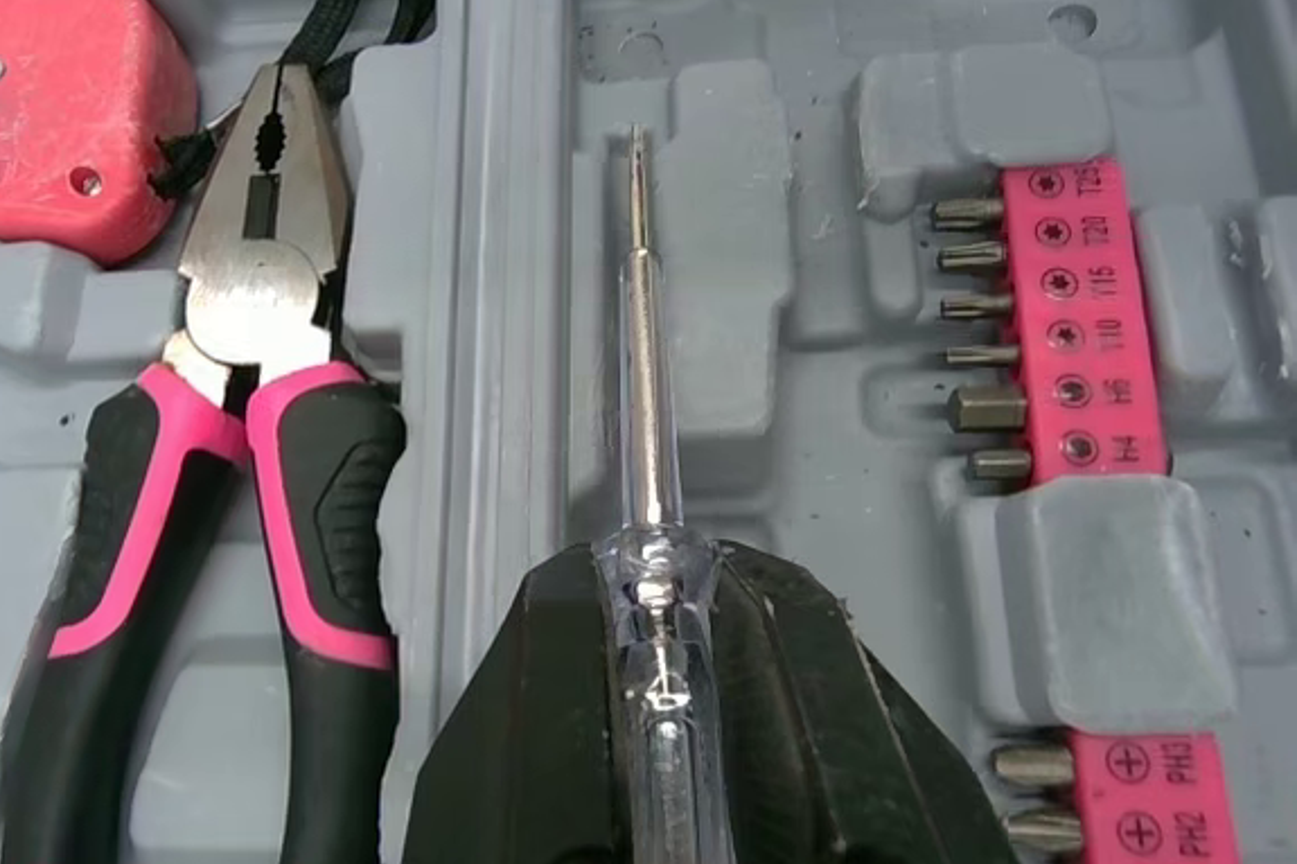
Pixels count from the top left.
Q: Grasp planning: width of the bit strip located at 1122,447? A rough figure will do.
A: Maybe 17 mm.
Q: Work out how far the bit strip located at 1122,447 is from the camera's viewpoint. A rough figure will do.
A: Roughly 113 mm.
